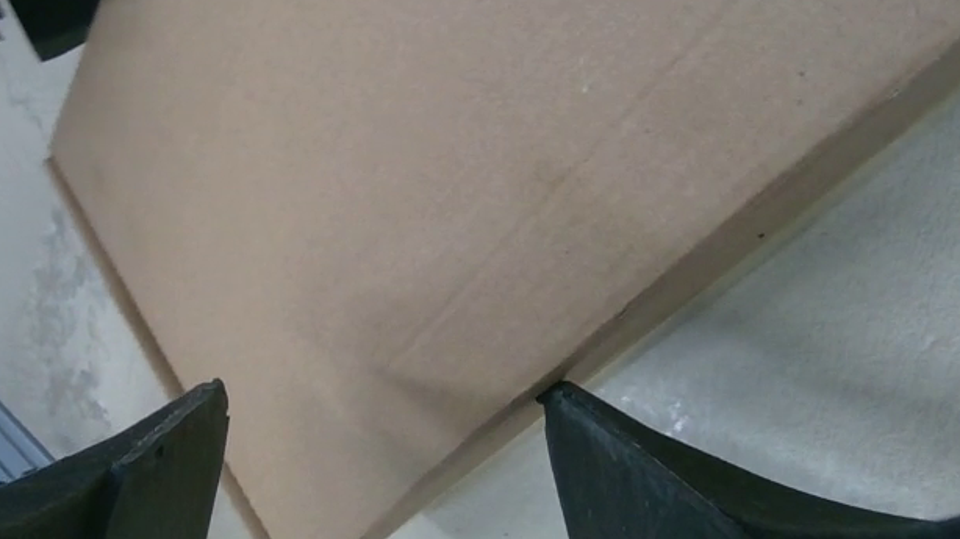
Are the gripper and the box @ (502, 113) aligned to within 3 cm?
no
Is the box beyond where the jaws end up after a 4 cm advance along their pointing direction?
no
